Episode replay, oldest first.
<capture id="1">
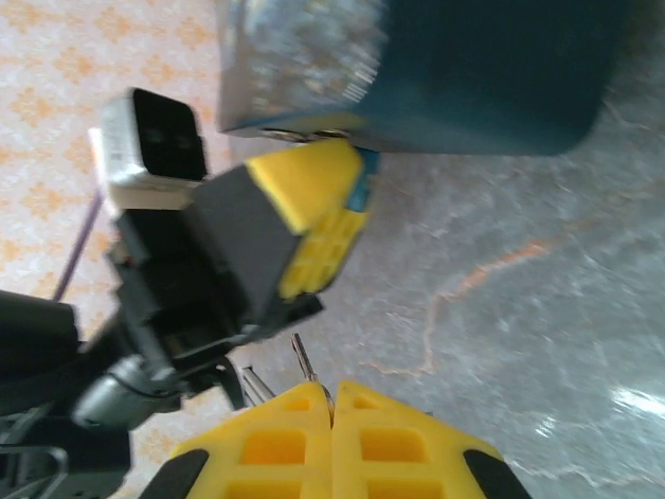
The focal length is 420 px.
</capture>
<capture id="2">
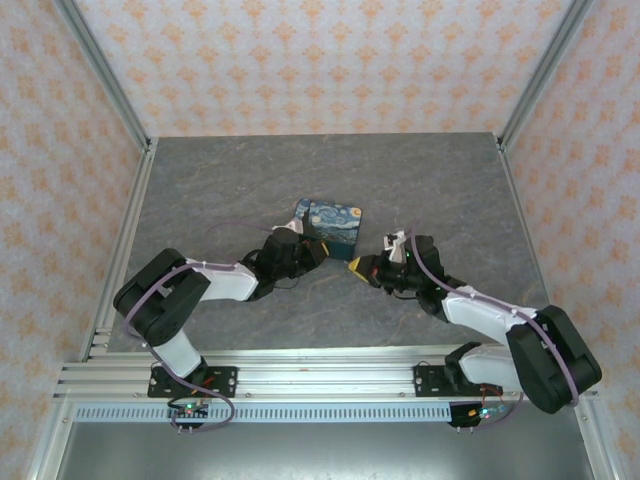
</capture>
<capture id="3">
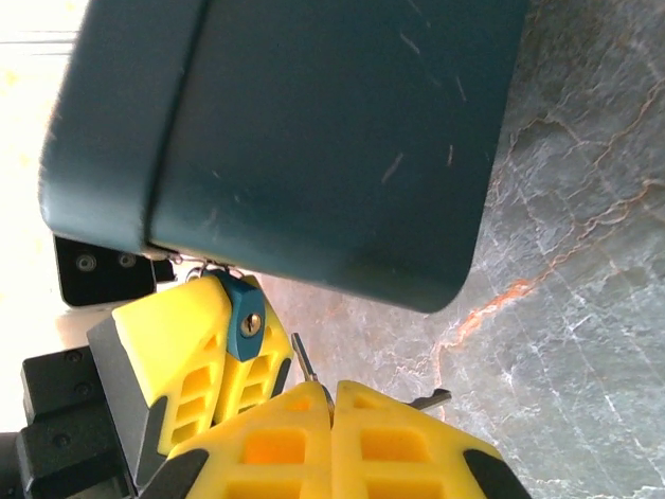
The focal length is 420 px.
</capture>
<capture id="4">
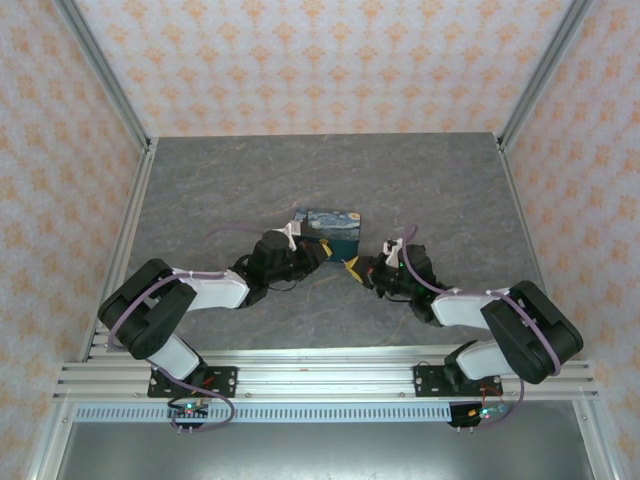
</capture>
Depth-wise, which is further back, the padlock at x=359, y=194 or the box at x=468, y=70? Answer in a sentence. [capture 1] For the padlock at x=359, y=194 versus the box at x=468, y=70, the deeper object is the padlock.
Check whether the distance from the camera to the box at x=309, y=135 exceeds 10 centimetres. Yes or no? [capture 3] No.
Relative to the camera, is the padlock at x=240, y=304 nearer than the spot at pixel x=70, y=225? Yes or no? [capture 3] No.
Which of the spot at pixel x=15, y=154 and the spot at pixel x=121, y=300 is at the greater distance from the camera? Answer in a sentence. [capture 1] For the spot at pixel x=15, y=154 versus the spot at pixel x=121, y=300, the deeper object is the spot at pixel x=15, y=154.
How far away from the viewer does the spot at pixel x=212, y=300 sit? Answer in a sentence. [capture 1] Relative to the camera, the spot at pixel x=212, y=300 sits at a depth of 17.0 centimetres.
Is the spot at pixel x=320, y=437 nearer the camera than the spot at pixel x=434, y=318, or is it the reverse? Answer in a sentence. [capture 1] Between the spot at pixel x=434, y=318 and the spot at pixel x=320, y=437, the nearer to the camera turns out to be the spot at pixel x=320, y=437.
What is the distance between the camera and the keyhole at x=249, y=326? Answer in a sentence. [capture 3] Measured from the camera, the keyhole at x=249, y=326 is 13.7 centimetres away.
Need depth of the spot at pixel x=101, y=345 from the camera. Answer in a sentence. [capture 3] The spot at pixel x=101, y=345 is at a depth of 14.7 centimetres.
